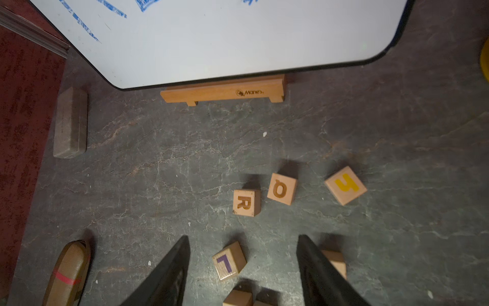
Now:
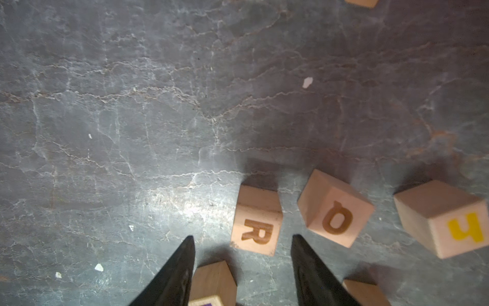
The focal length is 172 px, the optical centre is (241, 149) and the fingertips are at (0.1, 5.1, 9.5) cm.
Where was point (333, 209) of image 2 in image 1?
[276, 184]
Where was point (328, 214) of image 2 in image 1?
[274, 187]
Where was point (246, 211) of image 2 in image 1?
[238, 191]
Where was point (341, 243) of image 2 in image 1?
[285, 202]
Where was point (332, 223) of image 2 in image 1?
[278, 191]
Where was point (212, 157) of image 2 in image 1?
[227, 176]
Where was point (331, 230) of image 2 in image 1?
[278, 195]
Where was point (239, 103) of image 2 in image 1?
[237, 148]
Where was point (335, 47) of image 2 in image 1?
[273, 118]
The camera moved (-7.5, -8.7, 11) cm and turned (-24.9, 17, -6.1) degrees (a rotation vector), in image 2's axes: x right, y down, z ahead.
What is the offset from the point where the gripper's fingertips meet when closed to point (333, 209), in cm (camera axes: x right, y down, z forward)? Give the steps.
In image 1: (276, 184)
Lens distortion: small
With the camera's turn undone = (276, 184) rotated by (24.9, -17, 6.1) degrees = (224, 108)
Disparity in x = 224 - 333 = -109 px
Pixels from centre = 224 - 241 = -17 px
Depth = (focal length · move right - pixels from centre · move ahead) / disparity = (172 · (-7.5) - (-17) · 11) / (-109) = (-1290 - (-187)) / (-109) = -1103 / (-109) = 10.1 cm
Right of the camera ≈ 5.4 cm
Down from the camera ≈ 3.3 cm
From the fingertips = (right, down, depth) - fingertips = (5.4, 3.3, 10.1) - (0.1, 5.1, 9.5) = (5.3, -1.8, 0.6) cm
Would closing now pinch that exact spot? no
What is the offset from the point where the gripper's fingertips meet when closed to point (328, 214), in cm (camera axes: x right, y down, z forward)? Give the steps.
In image 1: (274, 187)
Lens distortion: small
With the camera's turn undone = (274, 187) rotated by (24.9, -17, 6.1) degrees = (222, 111)
Disparity in x = 222 - 328 = -106 px
Pixels from centre = 222 - 241 = -19 px
Depth = (focal length · move right - pixels from centre · move ahead) / disparity = (172 · (-7.5) - (-19) · 11) / (-106) = (-1290 - (-209)) / (-106) = -1081 / (-106) = 10.2 cm
Right of the camera ≈ 5.2 cm
Down from the camera ≈ 3.6 cm
From the fingertips = (right, down, depth) - fingertips = (5.2, 3.6, 10.2) - (0.1, 5.1, 9.5) = (5.1, -1.5, 0.7) cm
Would closing now pinch that exact spot? no
